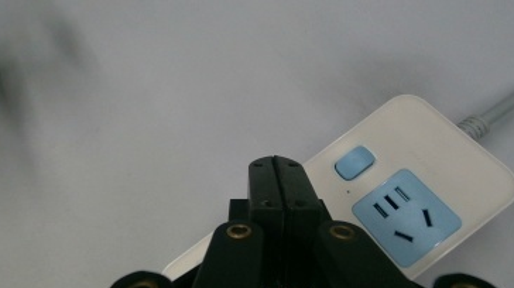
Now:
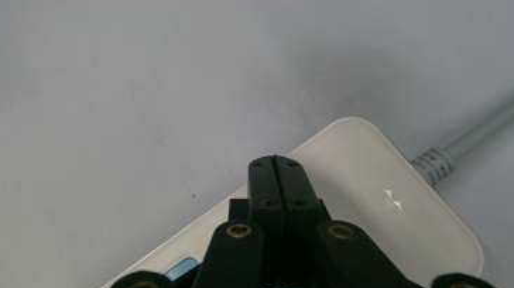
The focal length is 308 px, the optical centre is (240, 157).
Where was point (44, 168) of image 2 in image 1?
[156, 154]
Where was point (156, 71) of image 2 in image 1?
[240, 79]
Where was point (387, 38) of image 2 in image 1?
[424, 44]
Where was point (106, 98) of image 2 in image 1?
[202, 100]
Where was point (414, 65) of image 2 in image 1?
[448, 62]
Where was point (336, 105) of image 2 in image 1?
[388, 95]
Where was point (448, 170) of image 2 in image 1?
[484, 130]
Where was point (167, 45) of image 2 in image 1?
[248, 60]
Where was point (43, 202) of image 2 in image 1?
[156, 179]
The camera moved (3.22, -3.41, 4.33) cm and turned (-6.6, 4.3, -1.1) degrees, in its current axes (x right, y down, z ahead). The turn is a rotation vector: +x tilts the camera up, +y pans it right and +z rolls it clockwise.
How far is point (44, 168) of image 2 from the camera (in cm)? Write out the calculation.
Same point in image 1: (156, 154)
Lens distortion: small
With the camera's turn undone = (156, 154) rotated by (6.6, -4.3, 1.1) degrees = (130, 116)
Shift in x = 130 − 44 = 86 px
Pixels from centre = 130 − 240 = -110 px
Depth = (focal length × move right − pixels from centre × move ahead) ÷ shift = (308 × 3.22 − (-110) × 4.33) ÷ 86 = (991.76 − (-476.3)) ÷ 86 = 1468.06 ÷ 86 = 17.1 cm
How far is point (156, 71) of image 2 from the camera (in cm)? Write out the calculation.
Same point in image 1: (240, 79)
Lens distortion: small
With the camera's turn undone = (240, 79) rotated by (6.6, -4.3, 1.1) degrees = (218, 39)
Shift in x = 218 − 156 = 62 px
Pixels from centre = 218 − 240 = -22 px
Depth = (focal length × move right − pixels from centre × move ahead) ÷ shift = (308 × 3.22 − (-22) × 4.33) ÷ 62 = (991.76 − (-95.26)) ÷ 62 = 1087.02 ÷ 62 = 17.5 cm
